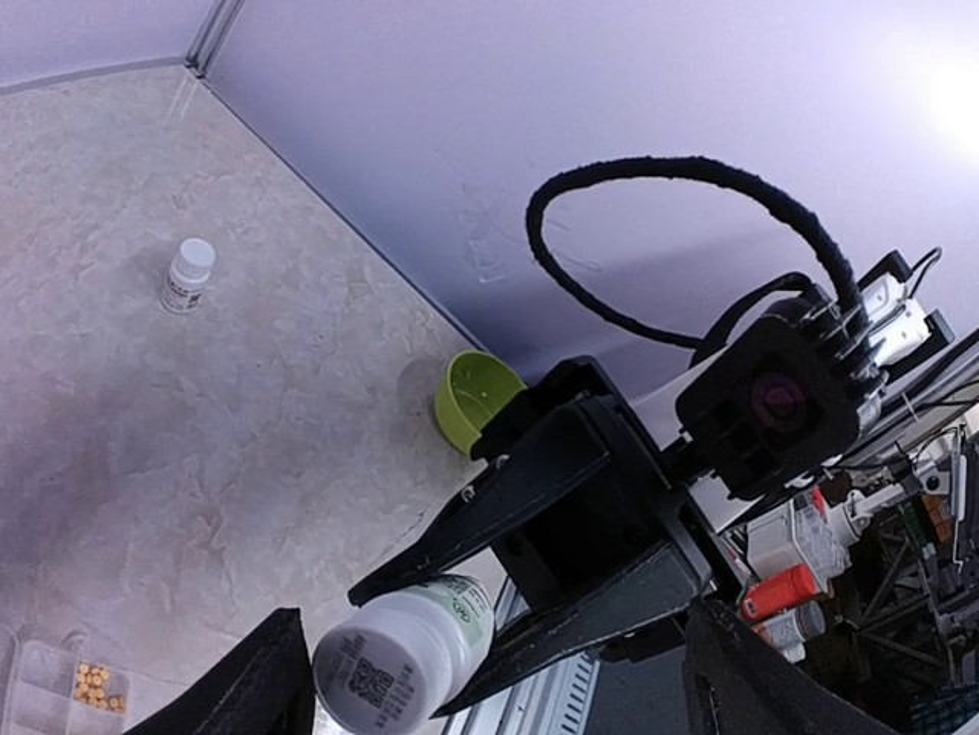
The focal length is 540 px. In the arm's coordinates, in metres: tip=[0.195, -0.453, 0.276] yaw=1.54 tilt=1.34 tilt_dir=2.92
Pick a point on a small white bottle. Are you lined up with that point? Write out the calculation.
Small white bottle: at (406, 653)
Where the gripper would land, going straight down: (462, 649)
Offset right in the picture ≈ -0.016 m
Offset up in the picture ≈ -0.004 m
Picture right, in the arm's axes = (cos(yaw), sin(yaw)) = (cos(1.54), sin(1.54)) = (0.031, 1.000)
Picture up, in the arm's axes = (-sin(yaw), cos(yaw)) = (-1.000, 0.031)
Move = offset right × picture right + offset up × picture up = -0.016 × (0.031, 1.000) + (-0.004) × (-1.000, 0.031) = (0.004, -0.016) m
New position = tip + move = (0.195, -0.453) + (0.004, -0.016) = (0.199, -0.469) m
Distance to move = √(0.004² + (-0.016)²) = 0.016 m
Lined up (within 0.02 m)? 0.016 < 0.02, so yes
